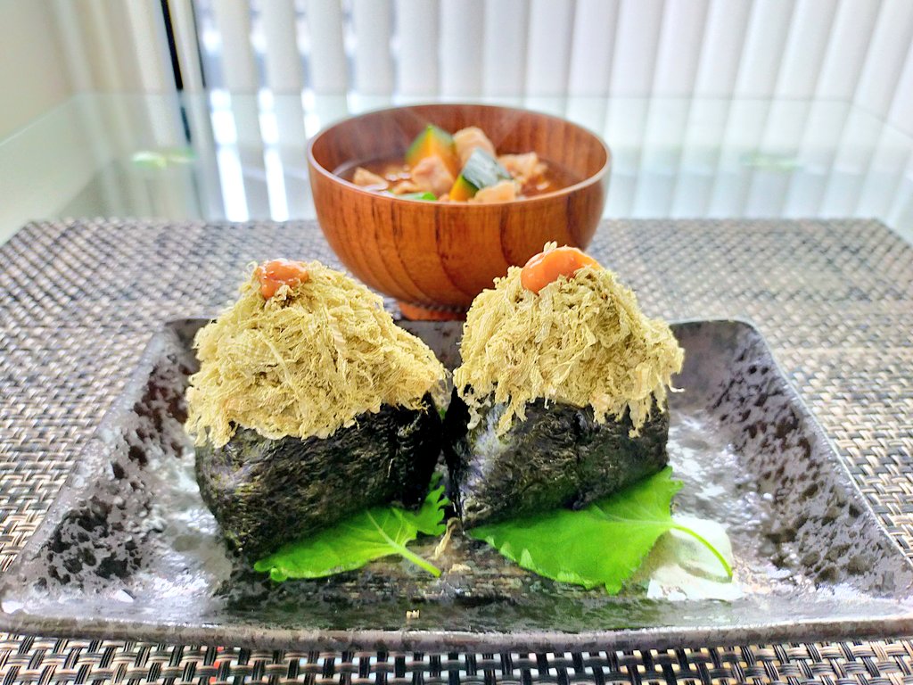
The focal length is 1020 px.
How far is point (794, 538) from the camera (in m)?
0.318
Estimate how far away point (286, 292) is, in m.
0.308
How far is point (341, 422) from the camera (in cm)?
31.1
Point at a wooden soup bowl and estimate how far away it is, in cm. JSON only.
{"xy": [450, 233], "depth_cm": 36.0}
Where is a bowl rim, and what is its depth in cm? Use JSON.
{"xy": [461, 203], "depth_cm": 35.6}
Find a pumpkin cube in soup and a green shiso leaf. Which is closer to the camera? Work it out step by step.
Pumpkin cube in soup: at (478, 176), depth: about 39.3 cm
Green shiso leaf: at (594, 536), depth: about 31.8 cm
Depths: 31.8 < 39.3
Closer: green shiso leaf
